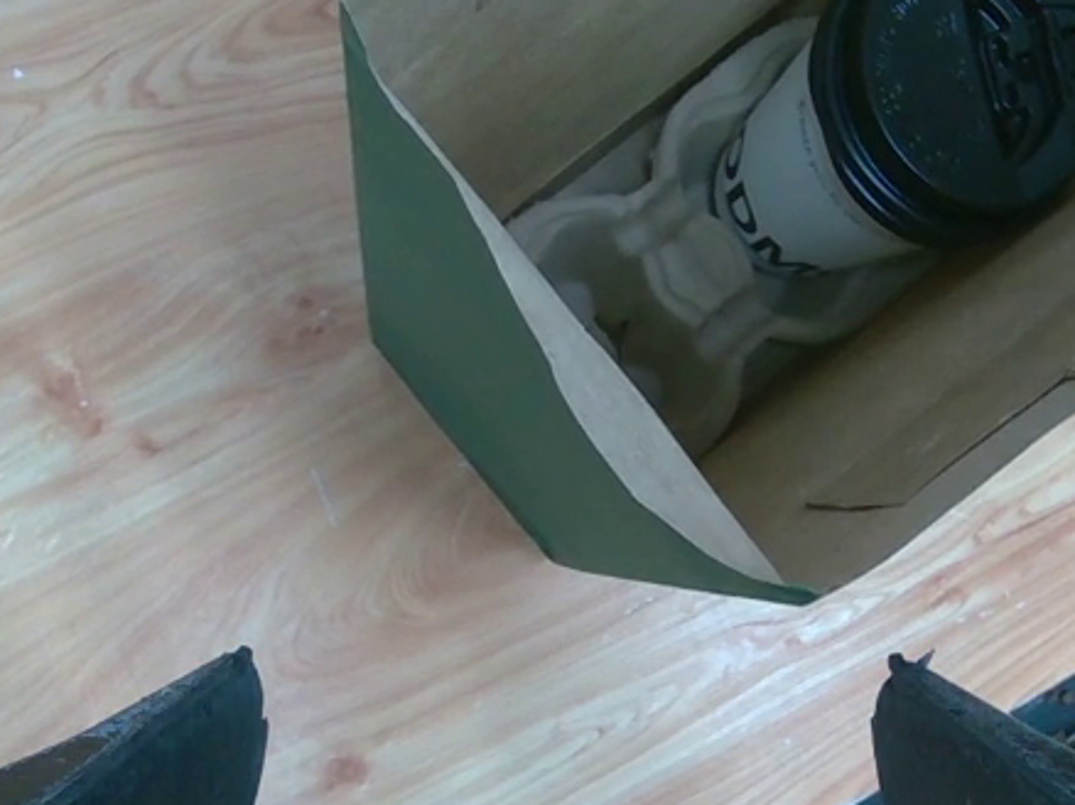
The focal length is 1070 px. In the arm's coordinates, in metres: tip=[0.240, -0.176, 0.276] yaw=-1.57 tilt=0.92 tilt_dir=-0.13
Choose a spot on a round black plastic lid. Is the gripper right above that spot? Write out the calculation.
Round black plastic lid: at (960, 40)
Spot straight below the gripper: (455, 607)
Offset right in the picture: about 0.130 m
Offset up in the picture: about 0.165 m
Picture right, in the arm's axes = (cos(yaw), sin(yaw)) = (cos(-1.57), sin(-1.57)) = (0.001, -1.000)
Picture up, in the arm's axes = (-sin(yaw), cos(yaw)) = (1.000, 0.001)
Move = offset right * picture right + offset up * picture up = 0.130 * (0.001, -1.000) + 0.165 * (1.000, 0.001) = (0.165, -0.130) m
Goal = tip + move = (0.240, -0.176) + (0.165, -0.130) = (0.405, -0.306) m
Distance to move = sqrt(0.165^2 + (-0.130)^2) = 0.210 m
Lined up (within 0.02 m)? 0.210 >= 0.02, so no
